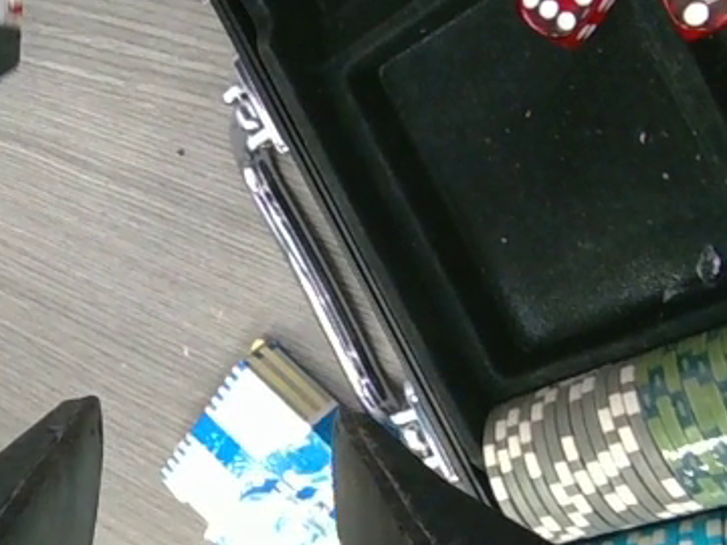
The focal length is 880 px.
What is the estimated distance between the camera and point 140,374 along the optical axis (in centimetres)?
33.4

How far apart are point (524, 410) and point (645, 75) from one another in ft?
0.288

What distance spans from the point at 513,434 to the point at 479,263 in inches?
2.06

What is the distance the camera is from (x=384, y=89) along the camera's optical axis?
0.254 m

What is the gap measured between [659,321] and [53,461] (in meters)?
0.165

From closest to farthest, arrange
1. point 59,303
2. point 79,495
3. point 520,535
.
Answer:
point 520,535 < point 79,495 < point 59,303

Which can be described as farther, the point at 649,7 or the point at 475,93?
the point at 475,93

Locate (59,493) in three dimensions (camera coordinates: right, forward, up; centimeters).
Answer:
(-4.1, 11.1, -2.9)

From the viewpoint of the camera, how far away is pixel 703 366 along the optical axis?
0.683 feet

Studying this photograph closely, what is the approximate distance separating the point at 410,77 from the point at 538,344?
0.083 m

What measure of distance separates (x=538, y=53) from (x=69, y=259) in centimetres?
19.5

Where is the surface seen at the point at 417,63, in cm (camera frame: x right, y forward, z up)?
(1.4, 25.1, 5.8)

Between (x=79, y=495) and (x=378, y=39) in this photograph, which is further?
(x=378, y=39)

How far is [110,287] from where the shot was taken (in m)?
0.330

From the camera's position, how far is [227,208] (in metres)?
0.298

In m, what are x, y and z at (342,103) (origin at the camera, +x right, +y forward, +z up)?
(-0.007, 0.241, 0.045)

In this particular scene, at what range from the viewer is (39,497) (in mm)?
98

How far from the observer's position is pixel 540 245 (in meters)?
0.250

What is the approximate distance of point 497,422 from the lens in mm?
235

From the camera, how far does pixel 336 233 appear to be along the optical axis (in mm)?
243

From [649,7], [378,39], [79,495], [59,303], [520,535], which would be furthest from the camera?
[59,303]

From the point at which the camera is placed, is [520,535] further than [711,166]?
No

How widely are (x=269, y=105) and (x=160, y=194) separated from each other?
0.084 m
